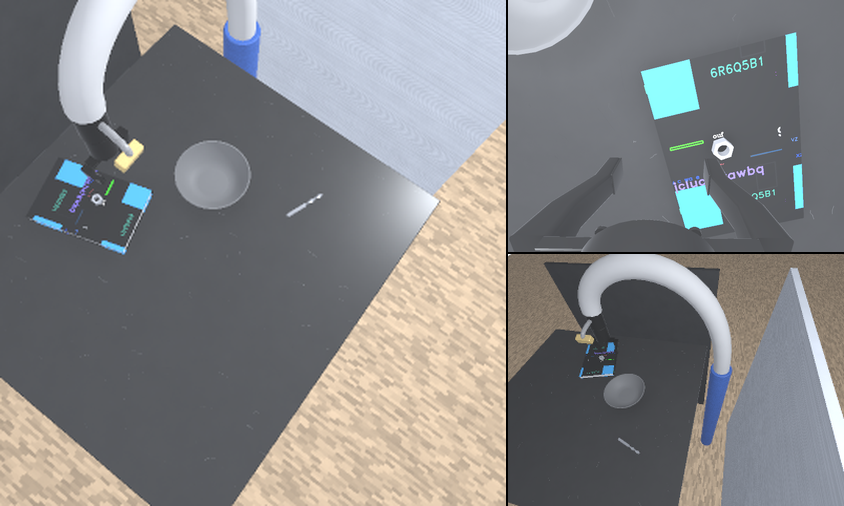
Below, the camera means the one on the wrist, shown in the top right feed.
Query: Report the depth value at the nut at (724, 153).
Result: 20.3 centimeters.
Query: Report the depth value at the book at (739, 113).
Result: 19.5 centimeters.
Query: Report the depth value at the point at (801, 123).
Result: 21.5 centimeters.
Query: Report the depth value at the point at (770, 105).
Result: 19.3 centimeters.
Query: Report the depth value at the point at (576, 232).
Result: 9.9 centimeters.
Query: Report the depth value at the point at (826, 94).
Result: 20.6 centimeters.
